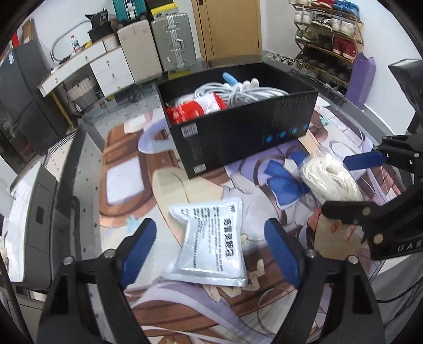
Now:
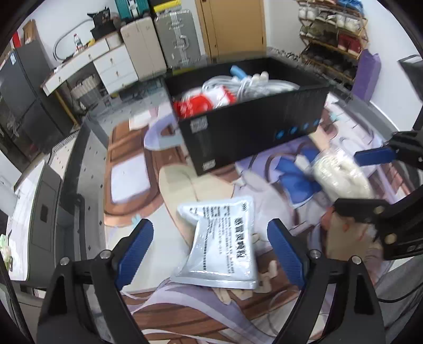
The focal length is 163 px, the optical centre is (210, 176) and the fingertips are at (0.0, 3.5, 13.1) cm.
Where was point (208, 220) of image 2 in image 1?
[198, 221]
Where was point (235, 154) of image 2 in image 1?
[225, 158]
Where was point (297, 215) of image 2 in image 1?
[284, 216]
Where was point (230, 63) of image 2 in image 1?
[222, 69]
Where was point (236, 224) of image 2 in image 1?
[225, 225]
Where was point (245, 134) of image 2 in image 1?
[234, 139]
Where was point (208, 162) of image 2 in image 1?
[199, 165]
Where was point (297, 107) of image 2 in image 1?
[286, 112]
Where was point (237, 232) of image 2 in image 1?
[226, 232]
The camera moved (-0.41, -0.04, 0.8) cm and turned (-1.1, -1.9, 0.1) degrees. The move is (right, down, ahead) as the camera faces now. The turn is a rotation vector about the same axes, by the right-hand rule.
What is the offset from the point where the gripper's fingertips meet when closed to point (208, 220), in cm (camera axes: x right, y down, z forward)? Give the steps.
In image 1: (198, 221)
Lens distortion: small
With the camera's turn undone = (198, 221) rotated by (1.1, 1.9, -0.1) degrees = (204, 218)
Shift in x = 204 - 208 = -4 px, too small to triangulate
Estimated depth ≈ 13.5 cm
Right of the camera ≈ -0.2 cm
Down from the camera ≈ 3.8 cm
Offset = (right, down, depth) - fingertips = (-0.2, 3.8, 13.5) - (0.0, 3.5, 13.1) = (-0.2, 0.3, 0.4) cm
If I closed now, would that point be between the fingertips? yes
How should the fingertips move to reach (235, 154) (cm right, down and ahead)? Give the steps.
In image 1: (225, 158)
Lens distortion: small
With the camera's turn undone = (225, 158) rotated by (1.1, 1.9, -0.1) degrees = (230, 155)
Shift in x = 230 - 235 = -5 px, too small to triangulate
Estimated depth ≈ 16.6 cm
Right of the camera = (x - centre x) · depth / focal length = (235 - 210) · 16.6 / 163 = 2.5 cm
Down from the camera = (y - centre y) · depth / focal length = (154 - 176) · 16.6 / 163 = -2.2 cm
Offset = (right, down, depth) - fingertips = (2.5, -2.2, 16.6) - (0.0, 3.5, 13.1) = (2.5, -5.7, 3.5) cm
If I closed now, would that point be between the fingertips? no
